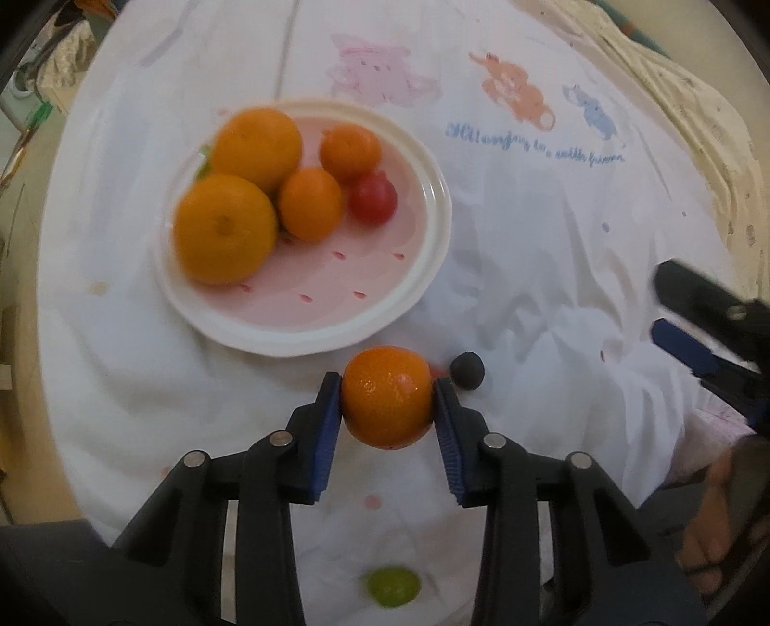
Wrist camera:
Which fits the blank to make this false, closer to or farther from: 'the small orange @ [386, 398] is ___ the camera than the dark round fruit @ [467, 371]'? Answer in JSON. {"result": "farther from"}
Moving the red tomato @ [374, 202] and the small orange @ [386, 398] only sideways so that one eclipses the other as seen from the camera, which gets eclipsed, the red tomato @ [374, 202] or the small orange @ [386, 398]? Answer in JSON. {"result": "the red tomato"}
